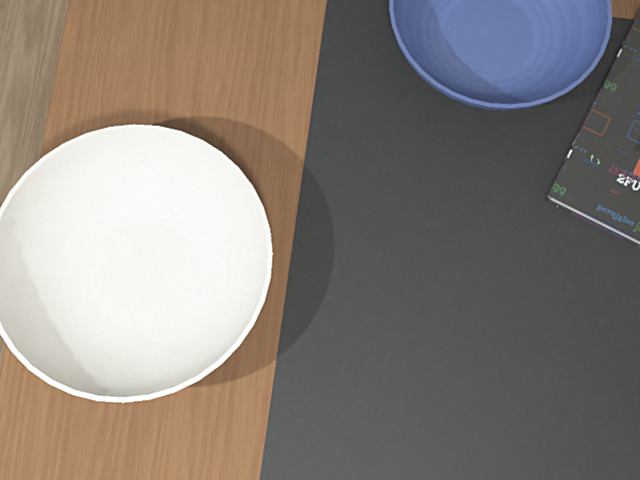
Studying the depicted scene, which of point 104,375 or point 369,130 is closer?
point 104,375

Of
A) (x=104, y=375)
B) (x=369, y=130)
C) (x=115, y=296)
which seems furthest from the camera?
(x=369, y=130)

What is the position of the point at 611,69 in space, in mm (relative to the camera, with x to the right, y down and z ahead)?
(228, -133, 643)

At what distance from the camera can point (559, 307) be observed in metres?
0.600

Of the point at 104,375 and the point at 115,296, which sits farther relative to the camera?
the point at 115,296

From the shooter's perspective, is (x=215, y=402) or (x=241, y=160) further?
(x=241, y=160)

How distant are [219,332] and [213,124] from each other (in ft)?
0.553

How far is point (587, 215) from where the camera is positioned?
1.999 ft

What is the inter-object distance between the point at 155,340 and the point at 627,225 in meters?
0.355

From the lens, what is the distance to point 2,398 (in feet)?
1.904

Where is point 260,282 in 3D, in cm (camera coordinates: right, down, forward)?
(-4.0, 2.9, 55.9)

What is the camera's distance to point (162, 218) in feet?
2.009

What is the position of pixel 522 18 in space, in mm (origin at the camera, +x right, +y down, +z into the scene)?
(163, -178, 660)

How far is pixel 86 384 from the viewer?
54.3 cm

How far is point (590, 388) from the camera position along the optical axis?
0.584m

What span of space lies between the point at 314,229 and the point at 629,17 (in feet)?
1.026

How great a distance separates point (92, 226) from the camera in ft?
1.996

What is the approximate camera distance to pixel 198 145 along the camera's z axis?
0.578 metres

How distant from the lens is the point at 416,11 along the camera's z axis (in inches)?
25.58

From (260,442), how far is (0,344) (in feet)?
3.108

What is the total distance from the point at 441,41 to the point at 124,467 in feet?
1.313

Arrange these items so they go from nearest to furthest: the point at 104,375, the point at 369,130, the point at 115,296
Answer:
the point at 104,375, the point at 115,296, the point at 369,130

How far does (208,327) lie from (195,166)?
0.116m
